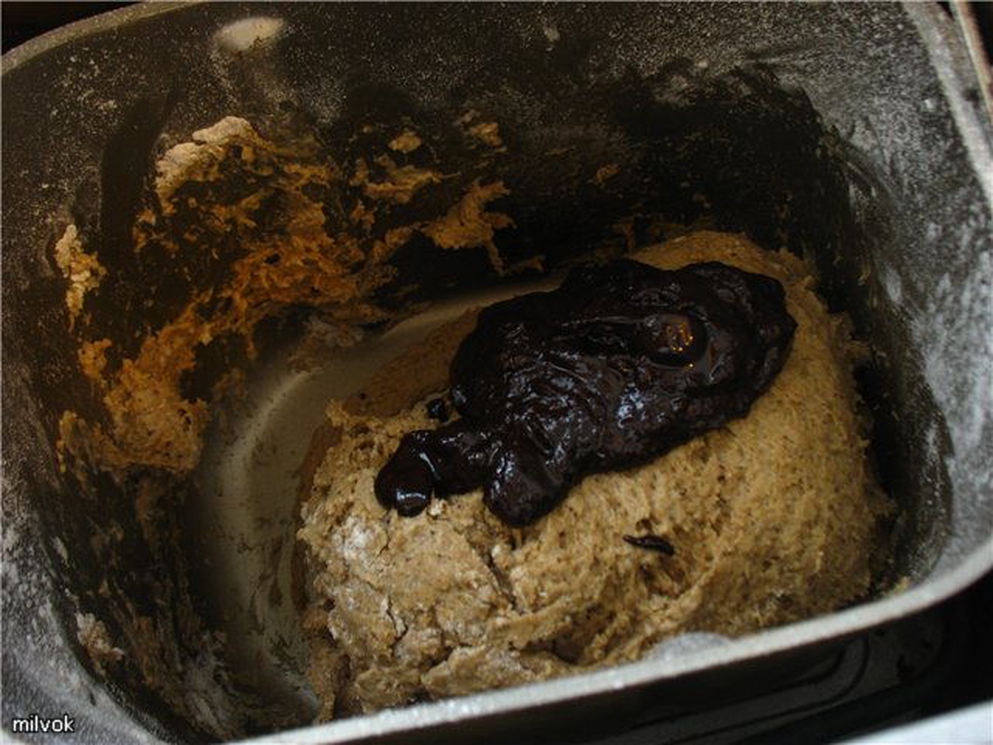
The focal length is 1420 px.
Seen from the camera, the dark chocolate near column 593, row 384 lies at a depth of 32.7 centimeters.
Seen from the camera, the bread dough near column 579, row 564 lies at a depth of 31.6 centimeters.
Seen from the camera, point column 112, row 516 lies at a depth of 33.8 centimeters.
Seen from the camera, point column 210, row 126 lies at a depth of 33.2 centimeters.
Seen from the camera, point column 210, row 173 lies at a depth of 34.1 centimeters.
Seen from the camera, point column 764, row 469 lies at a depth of 32.2 centimeters.
